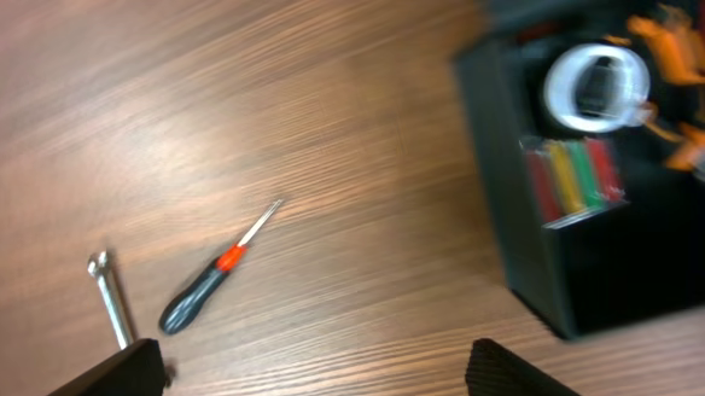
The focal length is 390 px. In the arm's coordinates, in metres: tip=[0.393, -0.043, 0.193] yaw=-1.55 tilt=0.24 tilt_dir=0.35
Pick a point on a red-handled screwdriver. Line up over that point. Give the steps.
Red-handled screwdriver: at (180, 313)
Where the gripper would land: (340, 201)
Gap right in the picture ≈ -0.124 m
Gap up in the picture ≈ -0.088 m
Picture right, in the arm's axes = (cos(yaw), sin(yaw)) = (cos(-1.55), sin(-1.55)) = (0.021, -1.000)
Picture up, in the arm's axes = (-sin(yaw), cos(yaw)) = (1.000, 0.021)
Move = gap right · picture right + gap up · picture up = -0.124 · (0.021, -1.000) + (-0.088) · (1.000, 0.021) = (-0.091, 0.122) m
New position = tip + move = (0.393, -0.043) + (-0.091, 0.122) = (0.302, 0.079) m
Length of the move = √((-0.091)² + 0.122²) = 0.152 m
Lined up already (within 0.02 m)? 0.152 ≥ 0.02, so no
